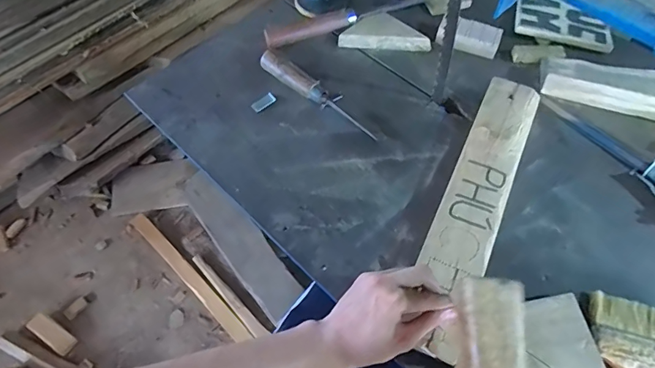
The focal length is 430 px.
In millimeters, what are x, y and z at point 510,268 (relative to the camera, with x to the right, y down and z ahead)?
(218, 101, 513)

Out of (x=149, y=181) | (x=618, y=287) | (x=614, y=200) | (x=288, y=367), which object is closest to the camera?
(x=288, y=367)

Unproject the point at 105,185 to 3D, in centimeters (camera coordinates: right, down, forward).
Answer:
(-69.5, 0.5, 135.0)

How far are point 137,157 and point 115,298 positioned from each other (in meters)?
0.43

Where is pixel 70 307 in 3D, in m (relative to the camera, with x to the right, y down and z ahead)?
(-0.705, 0.339, 1.183)

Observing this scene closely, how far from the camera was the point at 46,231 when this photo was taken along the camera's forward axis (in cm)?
130.5

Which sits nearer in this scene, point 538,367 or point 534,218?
point 538,367

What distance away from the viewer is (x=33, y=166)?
1.27 metres

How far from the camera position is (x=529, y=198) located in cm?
55.9

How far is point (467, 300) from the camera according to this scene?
14.67 inches

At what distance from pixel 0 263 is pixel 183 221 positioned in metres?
0.53

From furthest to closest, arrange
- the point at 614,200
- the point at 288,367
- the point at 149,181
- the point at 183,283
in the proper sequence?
the point at 149,181
the point at 183,283
the point at 614,200
the point at 288,367

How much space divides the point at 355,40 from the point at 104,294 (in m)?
1.03

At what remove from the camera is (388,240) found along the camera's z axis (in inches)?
21.01

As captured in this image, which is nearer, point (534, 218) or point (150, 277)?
point (534, 218)

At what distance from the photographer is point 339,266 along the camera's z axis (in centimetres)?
52.3

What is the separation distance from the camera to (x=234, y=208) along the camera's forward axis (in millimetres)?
1287

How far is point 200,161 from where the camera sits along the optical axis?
1.935 feet

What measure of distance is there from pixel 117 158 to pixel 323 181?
997mm

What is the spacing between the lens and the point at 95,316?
1.20 m

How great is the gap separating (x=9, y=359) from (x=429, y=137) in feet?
4.07

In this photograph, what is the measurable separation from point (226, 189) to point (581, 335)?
17.63 inches

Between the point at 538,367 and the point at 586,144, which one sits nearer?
the point at 538,367
